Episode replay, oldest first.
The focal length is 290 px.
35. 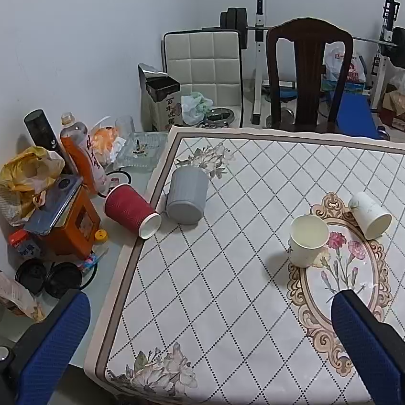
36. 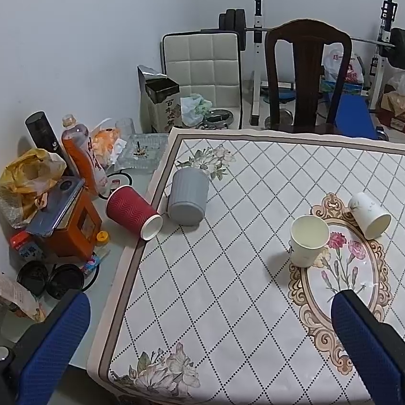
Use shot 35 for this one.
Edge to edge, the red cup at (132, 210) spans 7.6 centimeters.
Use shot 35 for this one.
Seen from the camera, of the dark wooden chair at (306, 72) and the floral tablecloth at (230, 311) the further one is the dark wooden chair.
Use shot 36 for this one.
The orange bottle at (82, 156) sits 65.5 centimeters from the camera.
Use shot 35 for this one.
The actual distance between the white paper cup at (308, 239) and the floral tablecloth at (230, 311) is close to 19.3 centimeters.
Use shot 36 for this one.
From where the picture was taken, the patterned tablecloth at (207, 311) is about 52.2 centimeters away.
